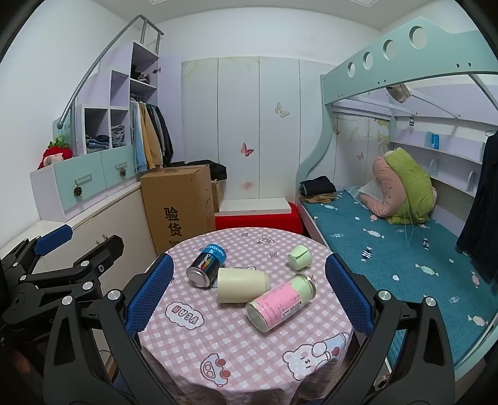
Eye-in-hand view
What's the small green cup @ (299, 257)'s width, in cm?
My estimate is 6.4 centimetres.
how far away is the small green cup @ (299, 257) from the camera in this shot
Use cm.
The camera is 45.4 centimetres from the small green cup @ (299, 257).
